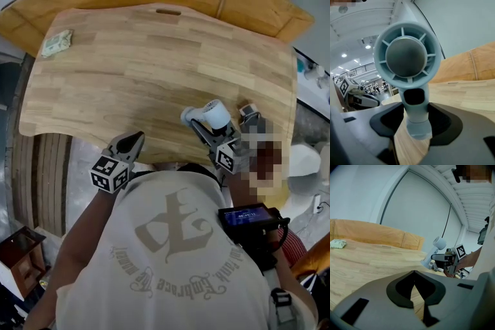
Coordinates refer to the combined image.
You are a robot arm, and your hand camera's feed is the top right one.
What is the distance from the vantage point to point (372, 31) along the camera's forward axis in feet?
4.12

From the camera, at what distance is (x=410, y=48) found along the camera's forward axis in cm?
5.2

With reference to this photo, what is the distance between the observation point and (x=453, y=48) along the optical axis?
613 mm

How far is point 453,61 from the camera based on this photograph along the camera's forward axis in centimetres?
47.8

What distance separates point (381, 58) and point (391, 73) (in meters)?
0.02

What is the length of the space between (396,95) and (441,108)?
88.2 cm

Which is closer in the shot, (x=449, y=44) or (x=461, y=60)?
(x=461, y=60)

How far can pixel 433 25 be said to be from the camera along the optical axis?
64.0 centimetres

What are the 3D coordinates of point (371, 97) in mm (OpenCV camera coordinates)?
(-182, 71, 233)

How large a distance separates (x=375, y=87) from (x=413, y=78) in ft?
20.43

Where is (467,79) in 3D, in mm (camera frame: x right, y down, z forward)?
(520, -16, 420)

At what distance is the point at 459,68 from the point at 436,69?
59.3cm

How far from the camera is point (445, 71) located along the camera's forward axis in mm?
603

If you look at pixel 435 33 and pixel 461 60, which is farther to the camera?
pixel 435 33

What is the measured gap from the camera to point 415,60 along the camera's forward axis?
0.06 meters

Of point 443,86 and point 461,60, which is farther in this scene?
point 443,86

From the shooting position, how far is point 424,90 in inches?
3.10
